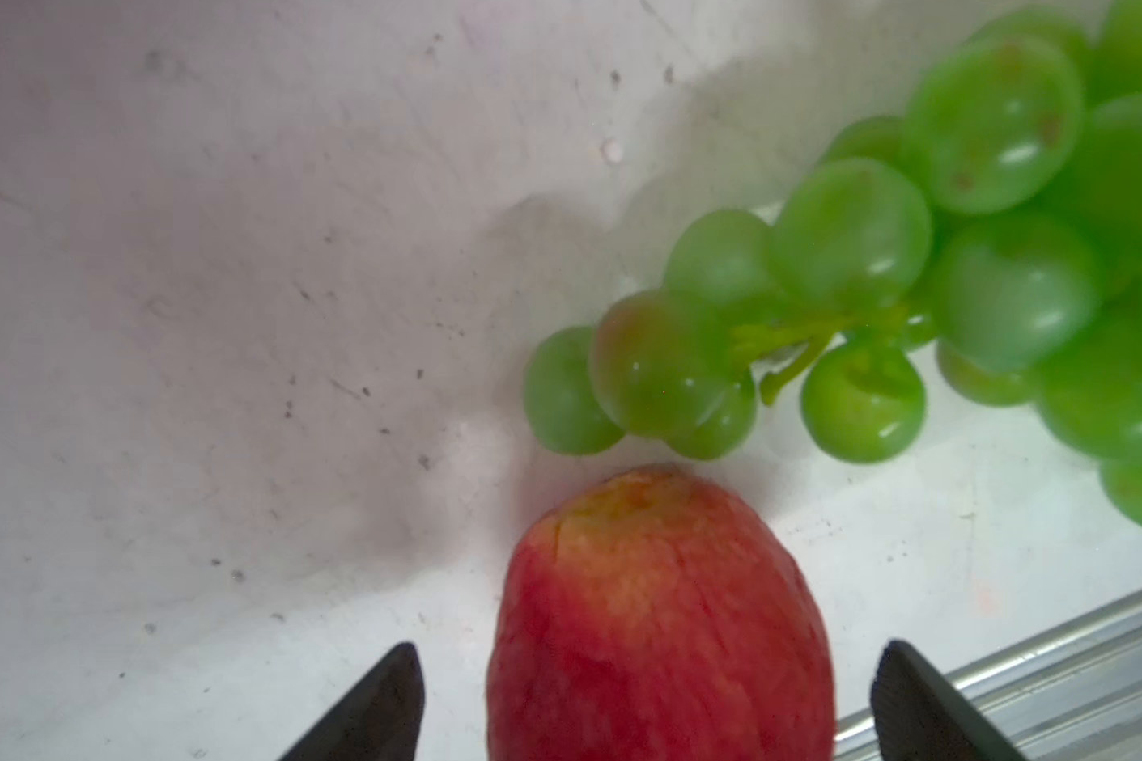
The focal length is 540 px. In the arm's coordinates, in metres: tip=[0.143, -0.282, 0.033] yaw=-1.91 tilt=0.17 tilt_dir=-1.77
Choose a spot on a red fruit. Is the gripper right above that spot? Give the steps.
Red fruit: pixel (658, 666)
Going straight down, the gripper lands at: (615, 571)
Error right in the image ≈ 0.000 m
Error up in the image ≈ 0.028 m, after correcting for the viewing angle (in raw pixels, the point is below the landing spot)
Image right, in the arm's axes = (cos(yaw), sin(yaw)) = (cos(-1.91), sin(-1.91)) = (-0.333, -0.943)
Image up, in the arm's axes = (-sin(yaw), cos(yaw)) = (0.943, -0.333)
Move = error right × image right + error up × image up = 0.000 × (-0.333, -0.943) + 0.028 × (0.943, -0.333) = (0.026, -0.009) m
Goal = tip + move = (0.143, -0.282) + (0.026, -0.009) = (0.169, -0.291) m
Length of the move = √(0.026² + (-0.009)²) = 0.028 m
Lined up (within 0.02 m)? 0.028 ≥ 0.02, so no
